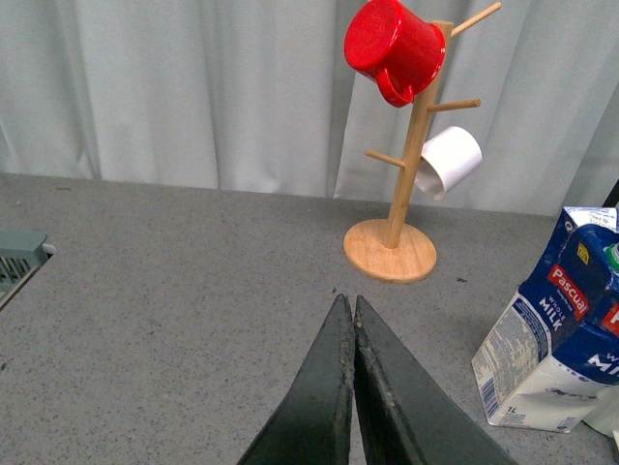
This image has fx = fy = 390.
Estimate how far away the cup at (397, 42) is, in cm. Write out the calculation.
True size ~ 6.8 cm
Opposite edges: (366, 76), (421, 19)
Size in the image = sqrt((421 - 366)**2 + (76 - 19)**2) = 79 px
Depth = focal length * true size / size in the image = 390 * 6.8 / 79 = 33.6 cm
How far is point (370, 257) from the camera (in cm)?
52.2
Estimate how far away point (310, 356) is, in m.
0.075
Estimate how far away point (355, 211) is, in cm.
63.2
